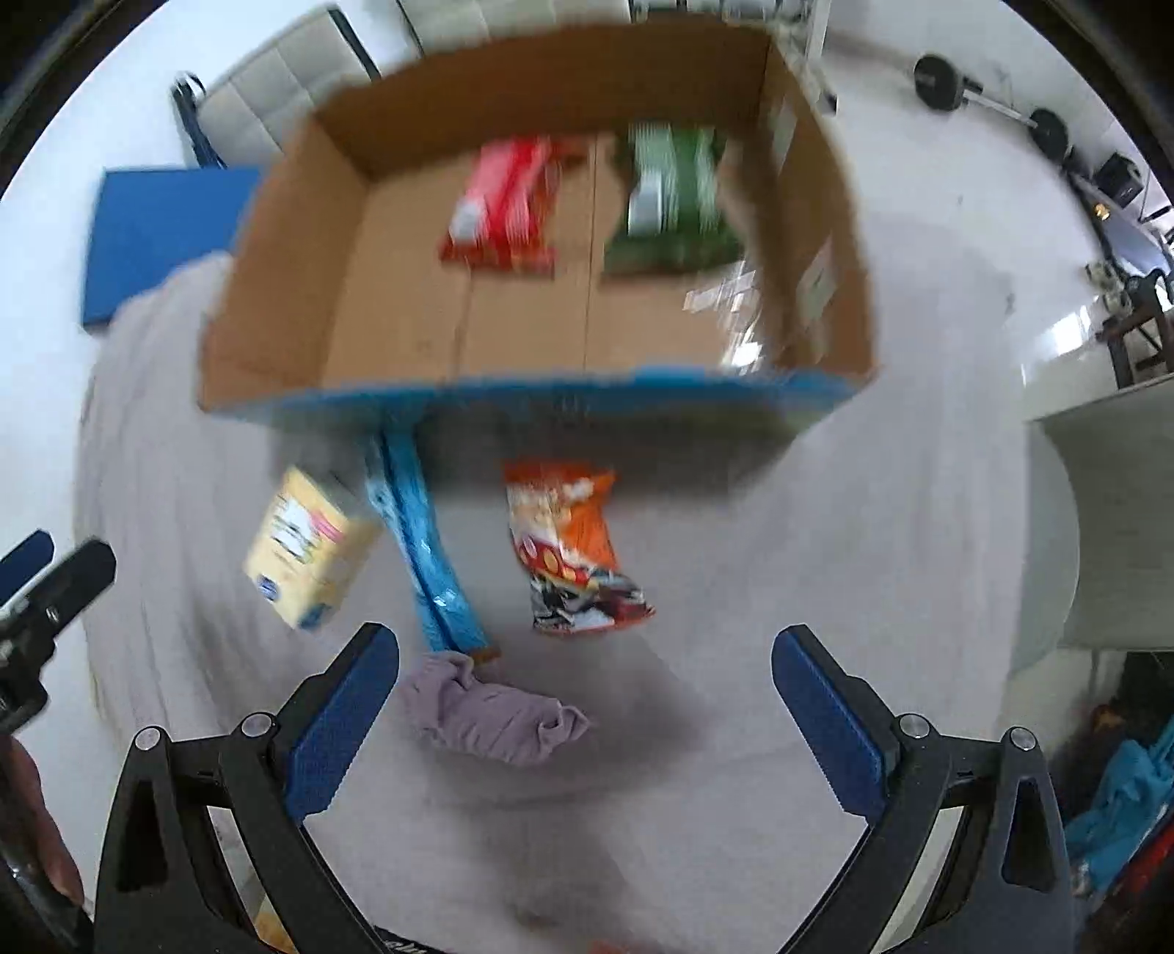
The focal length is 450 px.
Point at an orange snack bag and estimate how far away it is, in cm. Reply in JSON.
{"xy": [569, 547], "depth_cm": 21.7}
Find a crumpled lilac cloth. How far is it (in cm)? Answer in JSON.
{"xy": [492, 712], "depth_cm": 22.0}
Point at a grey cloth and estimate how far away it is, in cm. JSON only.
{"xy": [844, 551], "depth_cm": 20.2}
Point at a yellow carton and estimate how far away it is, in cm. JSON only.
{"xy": [312, 547], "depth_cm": 22.7}
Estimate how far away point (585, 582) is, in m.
0.22
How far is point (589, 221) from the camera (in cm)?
23.0
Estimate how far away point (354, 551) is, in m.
0.24
